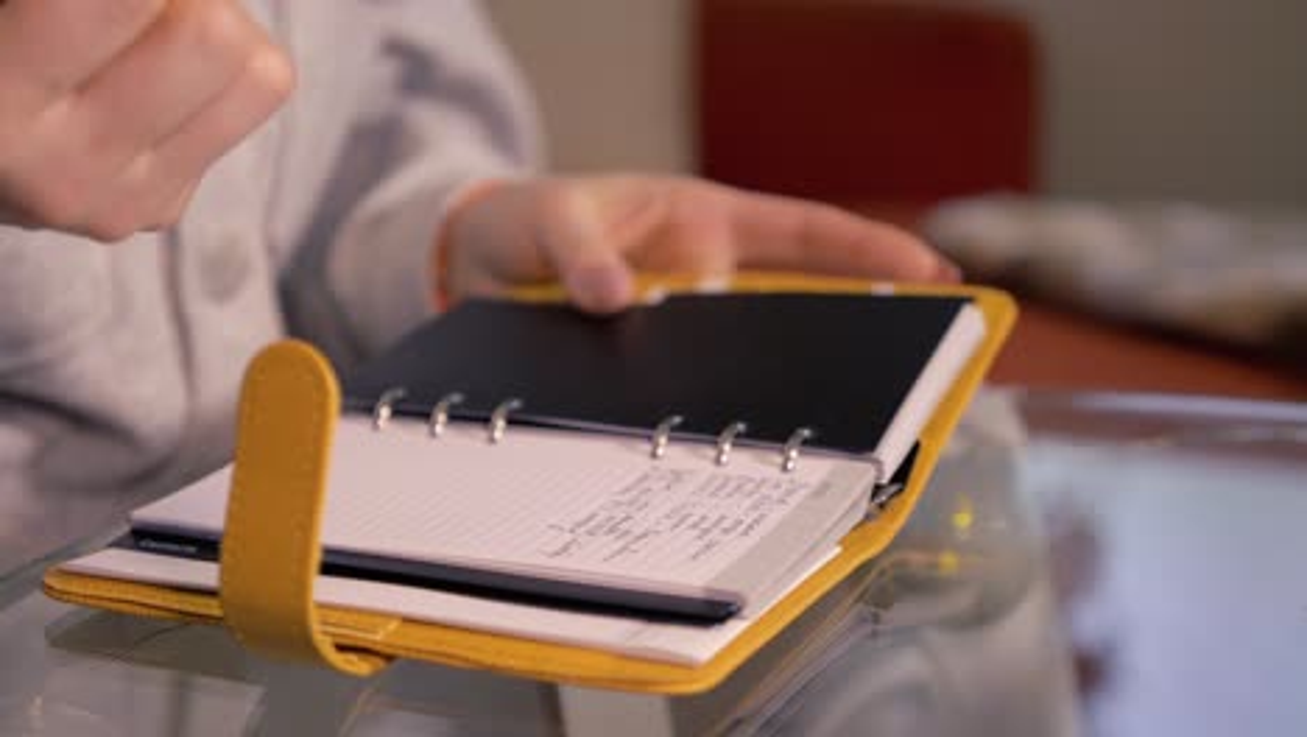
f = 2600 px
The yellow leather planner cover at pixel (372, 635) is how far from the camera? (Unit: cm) 67.0 centimeters.
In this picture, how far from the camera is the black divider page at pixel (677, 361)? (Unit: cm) 86.0 centimeters.
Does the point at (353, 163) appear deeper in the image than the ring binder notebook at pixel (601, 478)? Yep.
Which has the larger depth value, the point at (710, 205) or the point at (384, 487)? The point at (710, 205).
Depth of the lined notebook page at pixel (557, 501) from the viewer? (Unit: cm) 74.1 centimeters.
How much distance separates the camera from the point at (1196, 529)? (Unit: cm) 84.3 centimeters.
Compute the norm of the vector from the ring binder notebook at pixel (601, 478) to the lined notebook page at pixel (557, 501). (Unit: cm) 2.3 centimeters.
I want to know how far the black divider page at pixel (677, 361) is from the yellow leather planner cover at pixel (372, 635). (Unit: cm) 21.8 centimeters.
